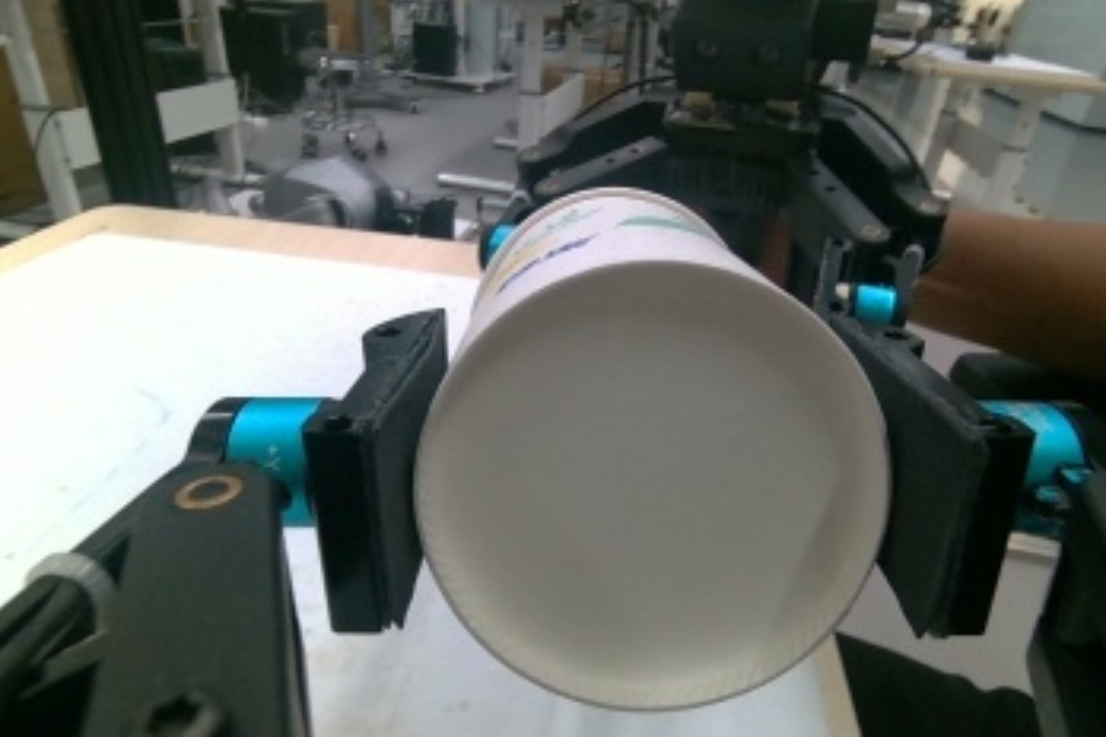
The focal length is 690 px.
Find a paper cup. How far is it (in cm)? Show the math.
Location: (653, 474)
Endpoints: (472, 331), (827, 630)
Apparent size = √((827 - 472)² + (630 - 331)²) = 464 px
Real size ≈ 5.5 cm
Depth = focal length · real size / apparent size = 690 · 5.5 / 464 = 8.2 cm
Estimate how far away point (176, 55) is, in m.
2.37
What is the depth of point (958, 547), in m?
0.07
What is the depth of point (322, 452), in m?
0.07
